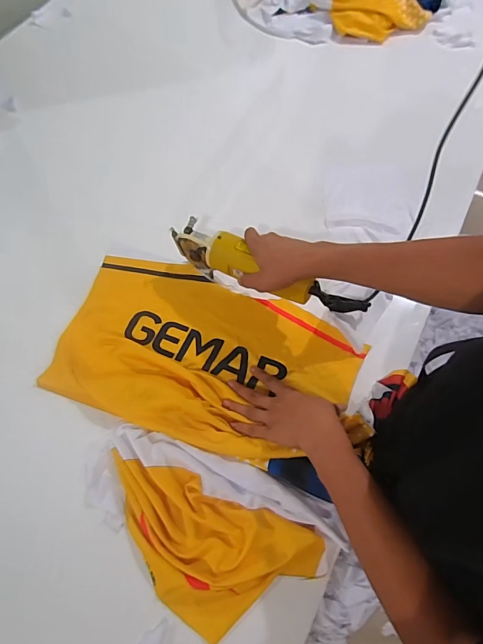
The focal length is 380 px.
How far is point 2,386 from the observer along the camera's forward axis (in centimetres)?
67.4

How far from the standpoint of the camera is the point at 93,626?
43.4 cm

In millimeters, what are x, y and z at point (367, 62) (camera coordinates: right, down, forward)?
(308, -626, 1049)

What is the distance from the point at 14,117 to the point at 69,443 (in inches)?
30.55

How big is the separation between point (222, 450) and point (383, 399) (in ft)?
0.78

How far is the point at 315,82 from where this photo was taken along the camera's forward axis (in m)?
1.07

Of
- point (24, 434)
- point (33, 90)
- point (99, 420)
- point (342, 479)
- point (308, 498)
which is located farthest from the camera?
point (33, 90)

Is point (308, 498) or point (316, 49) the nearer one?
point (308, 498)

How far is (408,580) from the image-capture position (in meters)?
0.33

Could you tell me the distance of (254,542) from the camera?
0.46m

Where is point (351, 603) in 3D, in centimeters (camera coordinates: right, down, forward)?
(33.5, 86.9, 108.8)

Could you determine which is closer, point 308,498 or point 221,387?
point 308,498

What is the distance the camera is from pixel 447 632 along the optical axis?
11.48 inches

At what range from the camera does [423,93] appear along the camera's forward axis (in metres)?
1.06

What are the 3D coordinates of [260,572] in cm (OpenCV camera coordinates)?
(2.3, 31.2, 43.8)

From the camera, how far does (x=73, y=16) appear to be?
114.9 cm

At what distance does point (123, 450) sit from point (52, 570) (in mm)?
207

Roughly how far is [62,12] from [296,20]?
64.0 cm

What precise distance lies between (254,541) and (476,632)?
24.4 cm

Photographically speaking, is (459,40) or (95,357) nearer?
(95,357)

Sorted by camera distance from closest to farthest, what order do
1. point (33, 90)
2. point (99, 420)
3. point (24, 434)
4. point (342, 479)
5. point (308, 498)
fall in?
point (342, 479)
point (308, 498)
point (99, 420)
point (24, 434)
point (33, 90)

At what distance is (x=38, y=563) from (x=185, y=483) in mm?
255

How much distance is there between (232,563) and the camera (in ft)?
1.48
